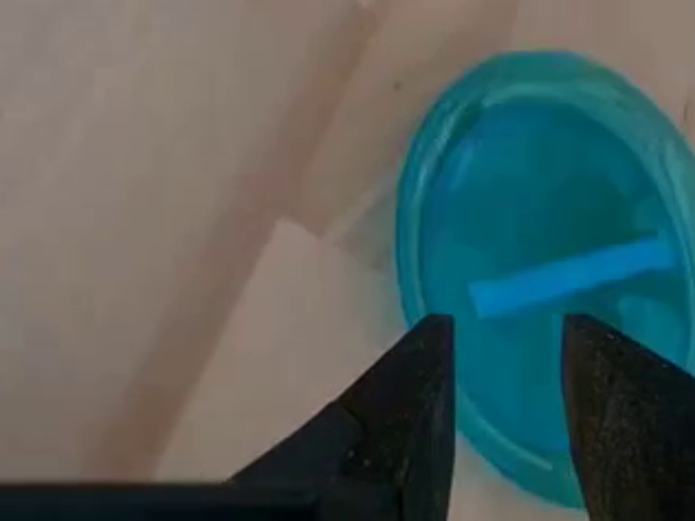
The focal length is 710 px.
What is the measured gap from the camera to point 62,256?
18.2 centimetres

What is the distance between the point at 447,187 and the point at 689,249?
0.361 ft

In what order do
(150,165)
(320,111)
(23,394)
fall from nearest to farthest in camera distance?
(23,394), (150,165), (320,111)

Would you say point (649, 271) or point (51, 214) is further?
point (649, 271)

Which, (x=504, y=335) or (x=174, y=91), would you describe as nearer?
(x=174, y=91)

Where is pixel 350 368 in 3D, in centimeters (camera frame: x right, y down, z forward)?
(0.2, 3.1, 20.9)

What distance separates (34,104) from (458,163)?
0.407 ft

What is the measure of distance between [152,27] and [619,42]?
193mm

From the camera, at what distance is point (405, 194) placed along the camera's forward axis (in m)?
0.222

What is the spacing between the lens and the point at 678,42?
0.310 m

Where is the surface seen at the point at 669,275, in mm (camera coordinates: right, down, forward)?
(128, 6, 268)

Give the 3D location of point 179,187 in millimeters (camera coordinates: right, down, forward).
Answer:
(-44, -20, 197)

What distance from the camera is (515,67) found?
0.813ft

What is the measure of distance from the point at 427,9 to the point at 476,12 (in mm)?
22

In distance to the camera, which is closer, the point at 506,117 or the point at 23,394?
the point at 23,394

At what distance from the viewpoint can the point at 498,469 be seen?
22.2 cm

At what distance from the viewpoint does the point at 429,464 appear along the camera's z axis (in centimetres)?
7.8

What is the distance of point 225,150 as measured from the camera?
0.671 ft

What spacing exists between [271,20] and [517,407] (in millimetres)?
144

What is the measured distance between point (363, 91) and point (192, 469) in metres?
0.122

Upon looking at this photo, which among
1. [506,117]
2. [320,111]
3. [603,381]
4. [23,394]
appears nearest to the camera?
[603,381]

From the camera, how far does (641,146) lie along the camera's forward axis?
0.871ft

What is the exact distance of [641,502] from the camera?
72 mm
